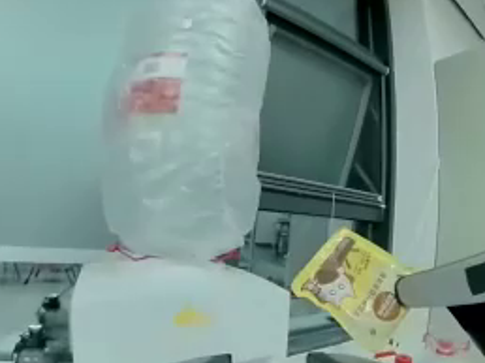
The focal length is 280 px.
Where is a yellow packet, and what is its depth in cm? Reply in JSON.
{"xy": [352, 277], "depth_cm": 23.0}
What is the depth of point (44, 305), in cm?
87.7
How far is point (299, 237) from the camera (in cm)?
176.6
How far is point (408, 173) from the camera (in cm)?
145.7
